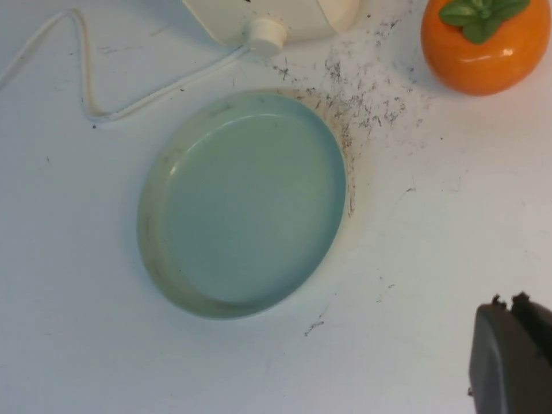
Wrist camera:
Operator: closer to camera: the spot at pixel (358, 22) or the spot at pixel (143, 39)?
Robot: the spot at pixel (358, 22)
Operator: Distance of the spot at pixel (471, 291) from the lens? Report lengths in mm.
Robot: 328 millimetres
Operator: what is distance of the spot at pixel (138, 168) to the camera
Report lengths in mm.
Robot: 485 millimetres
Operator: Please estimate how far the spot at pixel (358, 22) lies from the spot at pixel (194, 105). Report lengths in mm.
Robot: 162 millimetres
Operator: Report the depth value at the spot at pixel (194, 105). Report lengths in mm.
Robot: 481 millimetres
Operator: Compared with the spot at pixel (229, 28), is the spot at pixel (331, 368) farther from the camera? Yes or no?
Robot: no
